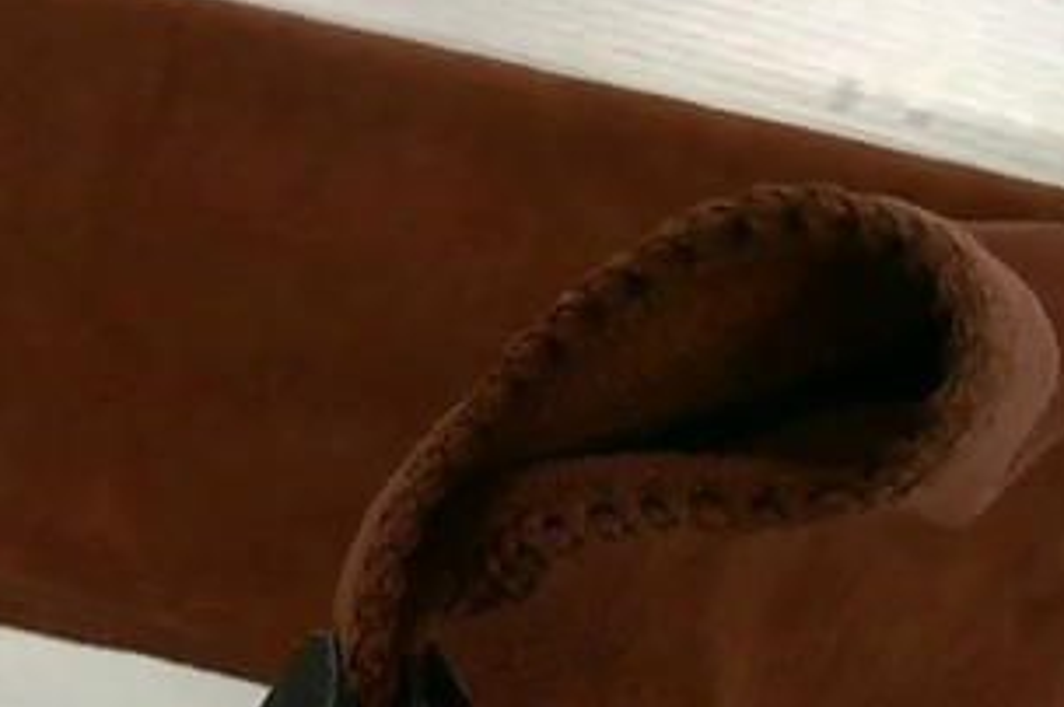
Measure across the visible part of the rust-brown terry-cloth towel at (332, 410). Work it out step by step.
True size ≈ 14.0 cm
Opposite edges: (276, 668), (414, 42)
Apparent size = √((414 - 276)² + (668 - 42)²) = 641 px
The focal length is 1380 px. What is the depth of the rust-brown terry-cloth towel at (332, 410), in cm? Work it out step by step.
Depth = focal length · true size / apparent size = 1380 · 14.0 / 641 = 30.1 cm
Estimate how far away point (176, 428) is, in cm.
30.4
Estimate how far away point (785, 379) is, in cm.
14.6
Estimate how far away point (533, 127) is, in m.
0.284
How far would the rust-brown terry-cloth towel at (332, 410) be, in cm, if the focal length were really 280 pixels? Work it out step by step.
Depth = focal length · true size / apparent size = 280 · 14.0 / 641 = 6.1 cm
